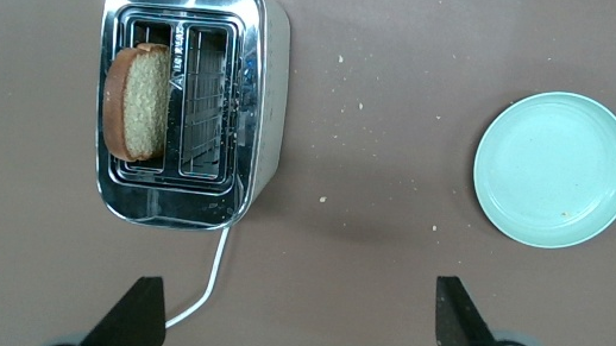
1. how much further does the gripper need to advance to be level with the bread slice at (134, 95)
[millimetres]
The along-axis distance from the fingertips to the bread slice at (134, 95) works out to 238 mm.
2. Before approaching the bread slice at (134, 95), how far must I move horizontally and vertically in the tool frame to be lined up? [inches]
The sideways and vertical offset from the gripper's axis to the bread slice at (134, 95) is 6.3 in left and 2.2 in up.
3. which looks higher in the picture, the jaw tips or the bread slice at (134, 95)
The bread slice at (134, 95) is higher in the picture.
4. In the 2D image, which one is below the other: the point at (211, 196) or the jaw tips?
The jaw tips appear below the point at (211, 196) in the 2D image.
